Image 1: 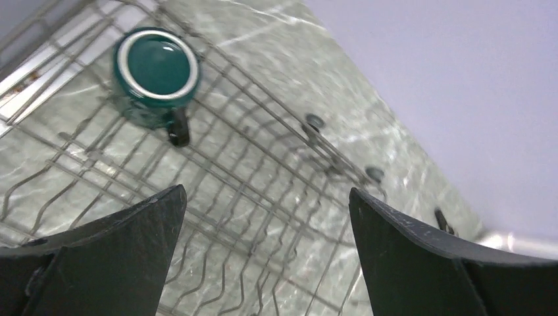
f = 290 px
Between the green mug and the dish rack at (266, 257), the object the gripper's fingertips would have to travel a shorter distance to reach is the green mug.
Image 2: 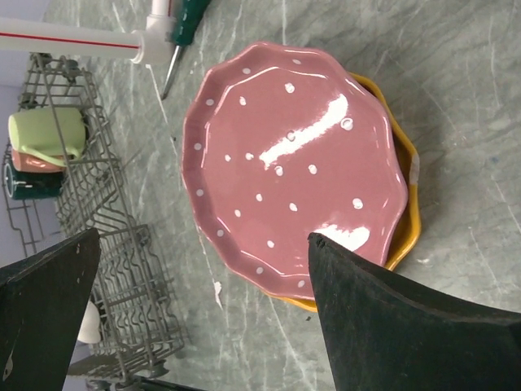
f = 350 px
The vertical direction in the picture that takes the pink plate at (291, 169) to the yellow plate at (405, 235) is down.
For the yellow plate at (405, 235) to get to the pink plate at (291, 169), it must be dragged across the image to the left.
